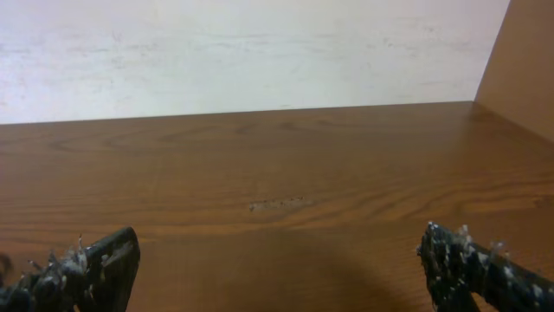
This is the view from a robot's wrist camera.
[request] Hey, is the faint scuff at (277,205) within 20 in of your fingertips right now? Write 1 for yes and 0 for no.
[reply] 1
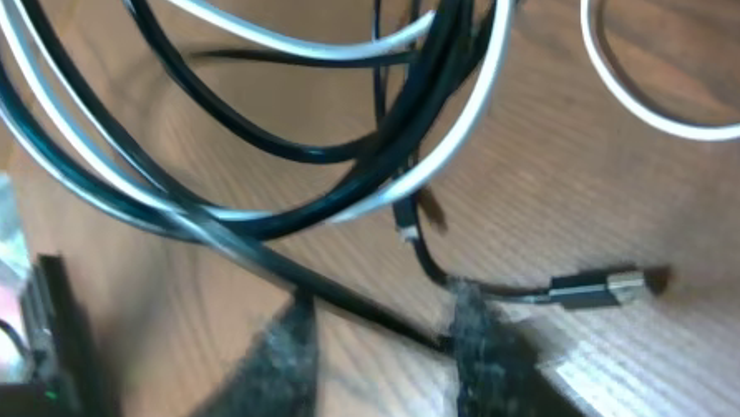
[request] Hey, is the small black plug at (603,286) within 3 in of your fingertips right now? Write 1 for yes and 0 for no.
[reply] 0
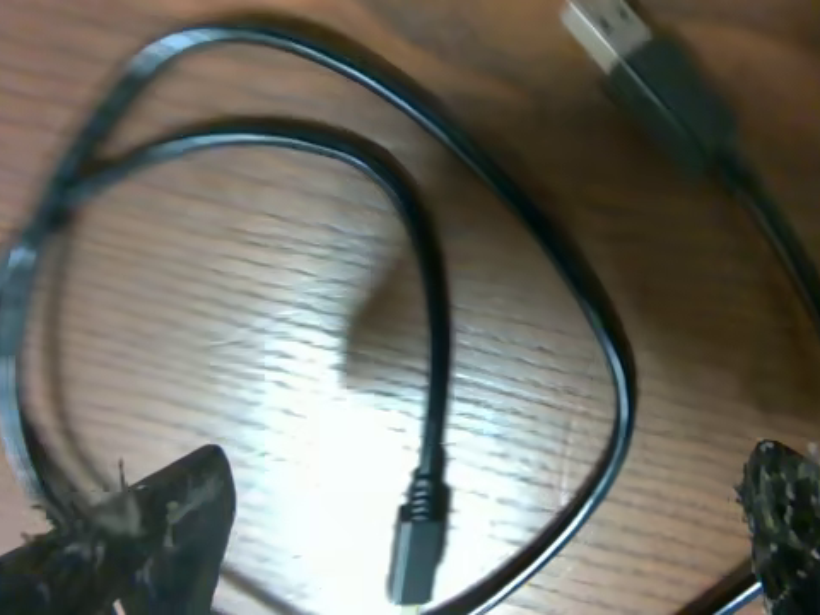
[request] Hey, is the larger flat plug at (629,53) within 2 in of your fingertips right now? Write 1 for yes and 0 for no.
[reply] 0
